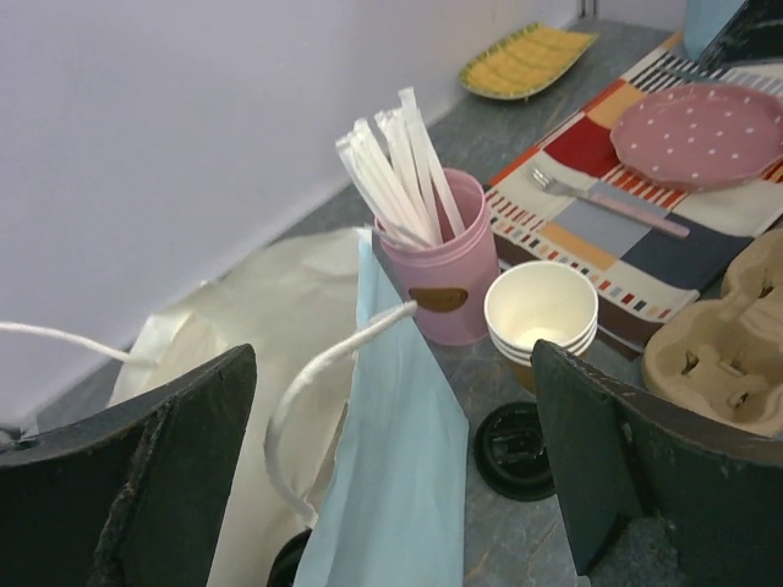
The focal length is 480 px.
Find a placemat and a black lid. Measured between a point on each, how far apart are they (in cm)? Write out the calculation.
Placemat: at (649, 274), depth: about 50.6 cm
Black lid: at (509, 451), depth: about 42.3 cm
Difference across the image: about 23.2 cm
Depth difference = 50.6 - 42.3 = 8.3 cm
Total distance = sqrt(difference across the image^2 + depth difference^2) = sqrt(23.2^2 + 8.3^2) = 24.6 cm
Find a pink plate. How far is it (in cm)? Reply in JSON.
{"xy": [694, 137], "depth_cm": 59.3}
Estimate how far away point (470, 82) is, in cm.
78.5
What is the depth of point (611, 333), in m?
0.478
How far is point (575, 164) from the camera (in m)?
0.637
